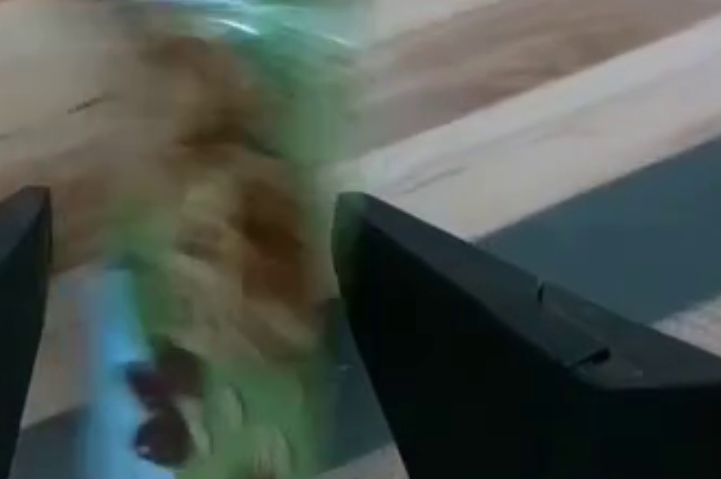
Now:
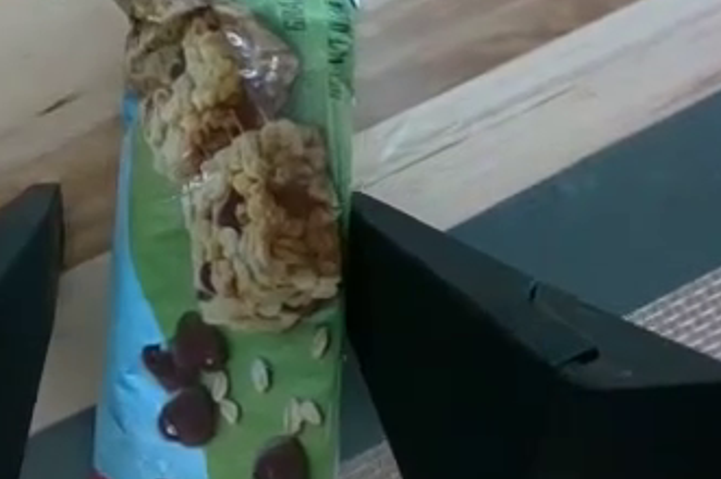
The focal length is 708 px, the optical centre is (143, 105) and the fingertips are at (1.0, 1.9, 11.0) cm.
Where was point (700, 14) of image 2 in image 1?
[697, 64]
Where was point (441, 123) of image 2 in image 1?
[447, 149]
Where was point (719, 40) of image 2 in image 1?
[715, 90]
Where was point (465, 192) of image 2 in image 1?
[467, 216]
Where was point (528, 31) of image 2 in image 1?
[535, 69]
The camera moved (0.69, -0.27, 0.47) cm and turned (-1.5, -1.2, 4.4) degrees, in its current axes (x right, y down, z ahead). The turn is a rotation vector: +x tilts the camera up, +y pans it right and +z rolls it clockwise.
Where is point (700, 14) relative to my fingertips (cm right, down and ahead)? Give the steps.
In image 1: (697, 64)
Lens distortion: small, but the parallax is too slight for a reliable depth
Depth by eye ≈ 12.2 cm
Right of the camera = (x − centre x) × depth / focal length = (700 − 143) × 12.2 / 708 = 9.6 cm
Down from the camera = (y − centre y) × depth / focal length = (14 − 105) × 12.2 / 708 = -1.6 cm
Offset = (right, down, depth) − fingertips = (9.6, -1.6, 12.2) − (1.0, 1.9, 11.0) = (8.6, -3.5, 1.2) cm
Is that point where the fingertips would close? no
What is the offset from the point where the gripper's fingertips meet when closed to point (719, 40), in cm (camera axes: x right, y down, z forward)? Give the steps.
In image 1: (715, 90)
Lens distortion: small
Without the rotation = (715, 90) rotated by (1.5, 1.2, -4.4) degrees = (737, 26)
Shift in x = 737 − 719 = 18 px
Pixels from centre = 737 − 143 = 594 px
Depth = (focal length × move right − pixels from centre × move ahead) / shift = (708 × 0.69 − 594 × 0.47) / 18 = (488.52 − 279.18) / 18 = 209.34 / 18 = 11.6 cm
Right of the camera ≈ 9.6 cm
Down from the camera ≈ -1.1 cm
Offset = (right, down, depth) − fingertips = (9.6, -1.1, 11.6) − (1.0, 1.9, 11.0) = (8.6, -3.0, 0.6) cm
Is that point where the fingertips would close? no
